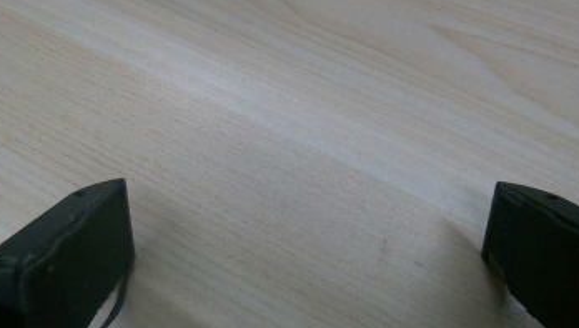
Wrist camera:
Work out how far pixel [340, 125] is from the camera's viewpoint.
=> around 0.117 m
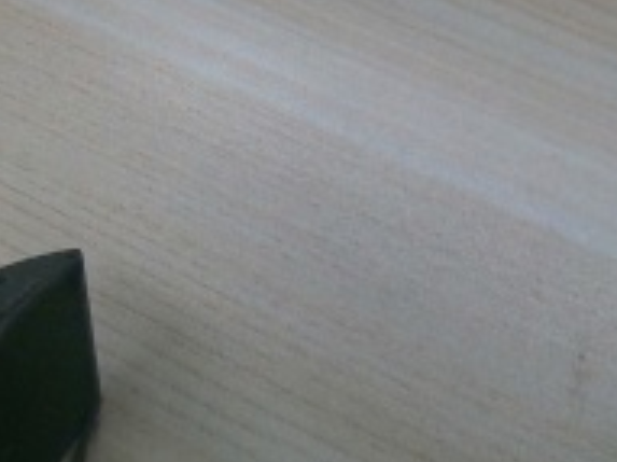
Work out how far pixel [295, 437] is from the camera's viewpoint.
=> around 0.095 m
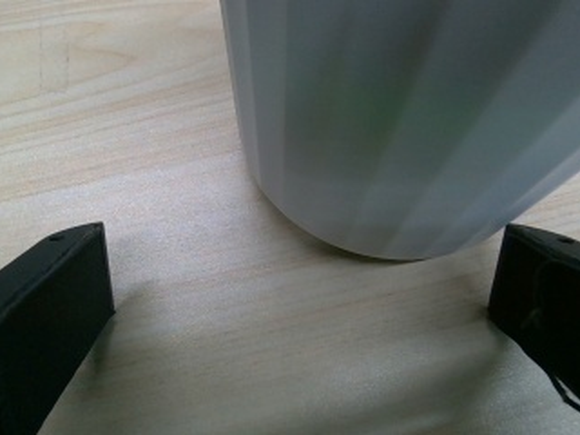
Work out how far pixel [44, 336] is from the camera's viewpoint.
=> around 0.063 m
